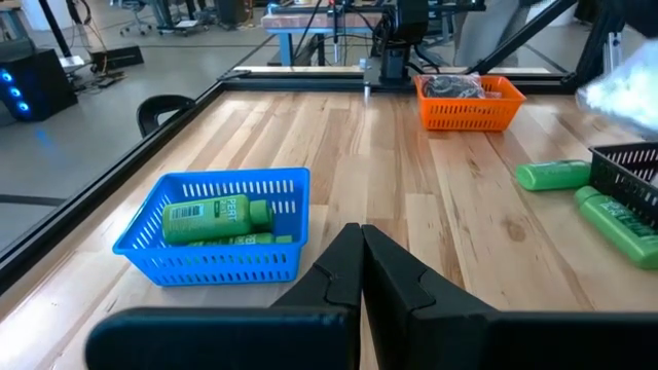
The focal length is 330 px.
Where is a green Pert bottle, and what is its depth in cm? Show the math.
Pixel: (213, 219)
Opposite edges: (163, 225), (272, 210)
Apparent span = sqrt((272 - 163)**2 + (225 - 210)**2) = 110 px
True span ~ 10.0 cm
Distance from the camera = focal length * true span / apparent span = 330 * 10.0 / 110 = 30.0 cm
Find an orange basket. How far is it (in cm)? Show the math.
Pixel: (448, 113)
Opposite edges: (418, 103), (521, 103)
Apparent span = 521 - 418 = 103 px
True span ~ 14.9 cm
Distance from the camera = focal length * true span / apparent span = 330 * 14.9 / 103 = 47.7 cm
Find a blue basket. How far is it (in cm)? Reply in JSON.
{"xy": [177, 265], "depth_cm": 27.7}
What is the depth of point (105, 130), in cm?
264.1
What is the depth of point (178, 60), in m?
4.260
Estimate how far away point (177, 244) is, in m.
0.312
